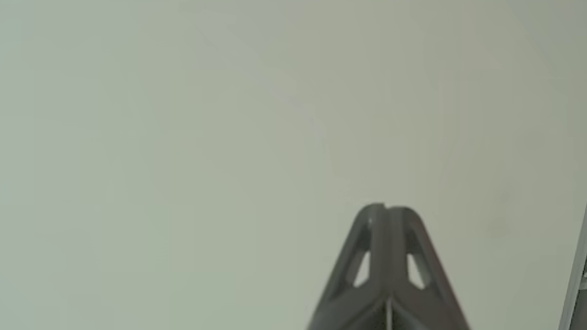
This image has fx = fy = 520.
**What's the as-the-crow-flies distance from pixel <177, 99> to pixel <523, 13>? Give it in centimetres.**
45.7 cm

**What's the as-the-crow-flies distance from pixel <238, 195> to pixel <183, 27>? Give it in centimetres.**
23.3 cm

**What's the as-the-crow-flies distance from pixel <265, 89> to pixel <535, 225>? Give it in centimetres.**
46.0 cm

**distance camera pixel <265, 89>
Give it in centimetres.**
70.4 cm

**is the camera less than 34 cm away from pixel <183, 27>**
no

